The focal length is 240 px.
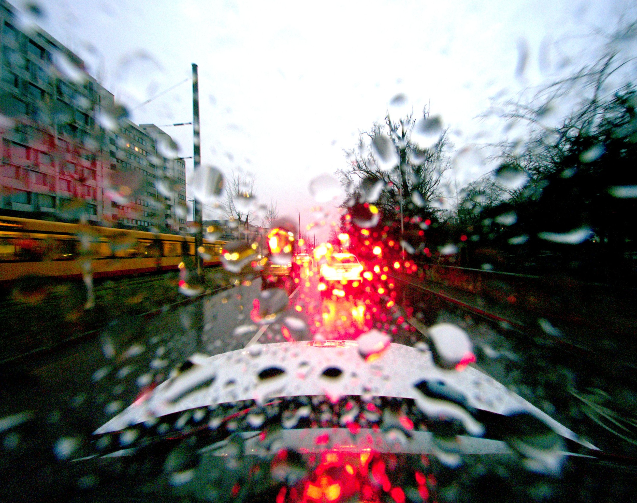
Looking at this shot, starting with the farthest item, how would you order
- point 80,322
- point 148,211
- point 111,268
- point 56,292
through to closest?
point 148,211
point 111,268
point 56,292
point 80,322

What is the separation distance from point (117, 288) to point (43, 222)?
420 centimetres

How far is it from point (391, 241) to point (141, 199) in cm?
7024

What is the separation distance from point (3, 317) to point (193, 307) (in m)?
4.07

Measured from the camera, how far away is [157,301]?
271 inches

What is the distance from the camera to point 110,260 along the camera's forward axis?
13224 millimetres

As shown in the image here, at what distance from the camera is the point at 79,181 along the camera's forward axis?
19.1 ft

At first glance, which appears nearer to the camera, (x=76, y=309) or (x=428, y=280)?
(x=76, y=309)

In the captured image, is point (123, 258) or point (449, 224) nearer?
point (449, 224)

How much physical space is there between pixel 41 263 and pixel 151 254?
6.35 m

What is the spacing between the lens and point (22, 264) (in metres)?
9.39

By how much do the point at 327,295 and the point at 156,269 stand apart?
14010 millimetres

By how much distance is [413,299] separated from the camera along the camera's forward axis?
7.57 metres

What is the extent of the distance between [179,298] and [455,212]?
11.8 meters

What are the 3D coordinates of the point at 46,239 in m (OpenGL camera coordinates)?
(-11.91, 0.43, -10.26)

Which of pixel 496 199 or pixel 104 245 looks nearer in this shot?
pixel 104 245

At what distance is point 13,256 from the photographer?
9.15m

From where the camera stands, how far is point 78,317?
17.7 ft

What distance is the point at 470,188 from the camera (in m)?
10.6

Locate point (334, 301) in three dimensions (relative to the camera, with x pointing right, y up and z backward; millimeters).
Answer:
(433, -1959, -9145)

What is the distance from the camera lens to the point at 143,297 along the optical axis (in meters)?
7.40

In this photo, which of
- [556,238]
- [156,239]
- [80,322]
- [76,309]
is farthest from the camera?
[156,239]

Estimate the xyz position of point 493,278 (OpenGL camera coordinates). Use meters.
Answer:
(4.81, -0.81, -6.73)
